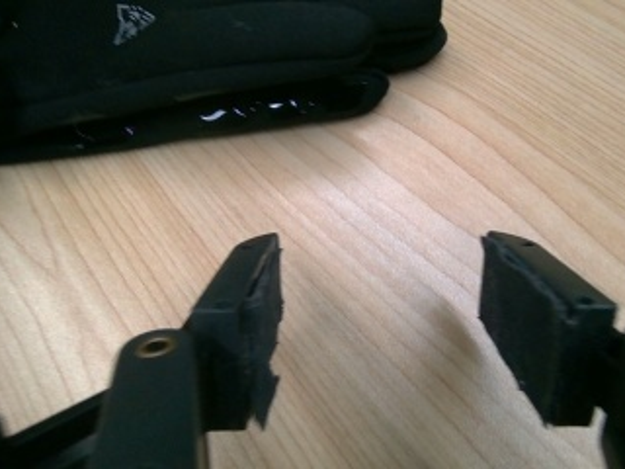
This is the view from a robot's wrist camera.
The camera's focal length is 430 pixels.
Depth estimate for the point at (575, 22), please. 16 cm
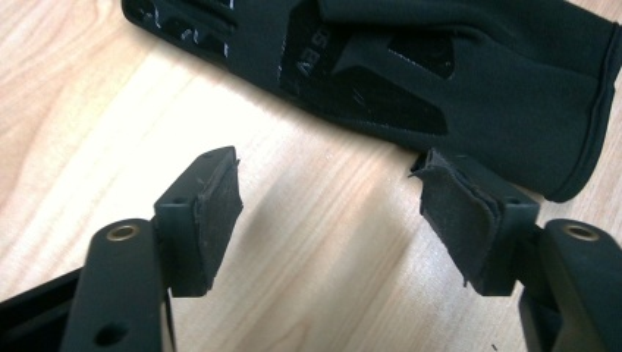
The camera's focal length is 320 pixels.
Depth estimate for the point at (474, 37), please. 13 cm
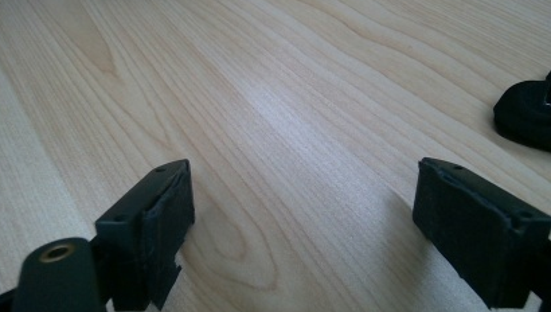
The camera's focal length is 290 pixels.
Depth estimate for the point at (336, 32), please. 15 cm
